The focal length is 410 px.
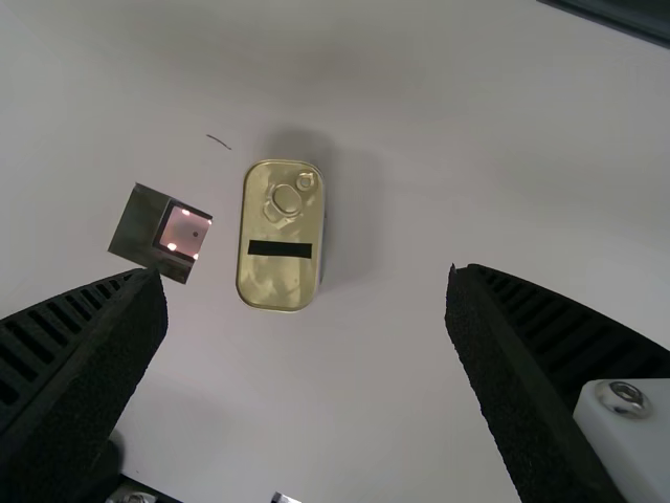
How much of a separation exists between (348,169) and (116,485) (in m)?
0.310

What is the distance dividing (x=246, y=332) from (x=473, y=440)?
0.194 m

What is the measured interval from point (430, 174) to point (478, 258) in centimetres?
7.4

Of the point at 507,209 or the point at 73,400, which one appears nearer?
the point at 73,400

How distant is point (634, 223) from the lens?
307 mm

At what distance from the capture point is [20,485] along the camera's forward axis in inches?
2.40

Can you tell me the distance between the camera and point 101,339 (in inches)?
3.22

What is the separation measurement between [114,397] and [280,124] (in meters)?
0.270

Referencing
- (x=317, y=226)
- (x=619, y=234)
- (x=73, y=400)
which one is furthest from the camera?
(x=619, y=234)

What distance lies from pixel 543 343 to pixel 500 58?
29.9cm

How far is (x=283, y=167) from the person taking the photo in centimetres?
27.3

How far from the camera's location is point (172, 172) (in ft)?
1.075

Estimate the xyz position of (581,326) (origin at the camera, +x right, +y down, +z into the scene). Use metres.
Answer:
(0.049, 0.015, 0.081)

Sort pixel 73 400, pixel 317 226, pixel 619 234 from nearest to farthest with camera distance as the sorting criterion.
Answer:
pixel 73 400 → pixel 317 226 → pixel 619 234

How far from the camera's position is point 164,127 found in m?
0.328

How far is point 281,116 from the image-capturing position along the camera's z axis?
0.323 m

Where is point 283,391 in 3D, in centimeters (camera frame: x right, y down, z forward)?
(-4.1, 11.0, 32.1)

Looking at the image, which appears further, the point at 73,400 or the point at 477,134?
the point at 477,134

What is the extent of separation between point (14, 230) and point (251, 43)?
247 mm

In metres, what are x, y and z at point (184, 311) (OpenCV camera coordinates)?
(-0.120, 0.048, 0.326)

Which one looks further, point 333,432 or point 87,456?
point 333,432

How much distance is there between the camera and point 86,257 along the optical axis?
331mm

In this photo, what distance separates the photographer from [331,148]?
32.0cm
